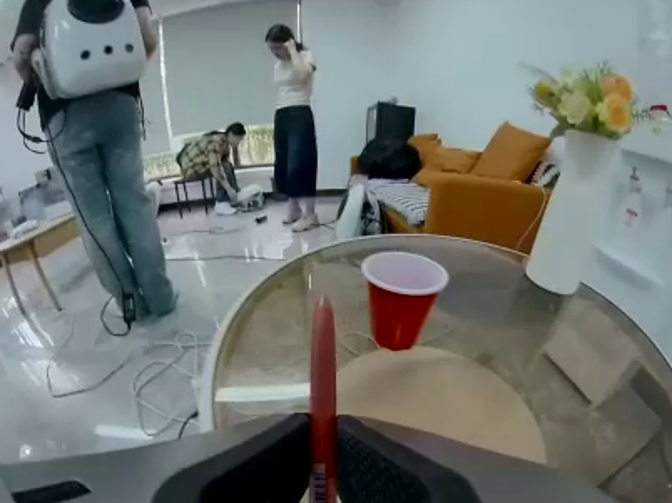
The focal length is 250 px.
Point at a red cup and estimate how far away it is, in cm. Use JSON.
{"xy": [403, 298], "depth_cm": 19.4}
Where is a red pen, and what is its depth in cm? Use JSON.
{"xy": [323, 442], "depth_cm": 9.9}
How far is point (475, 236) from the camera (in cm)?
90.7
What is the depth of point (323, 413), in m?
0.103
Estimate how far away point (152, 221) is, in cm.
91.1
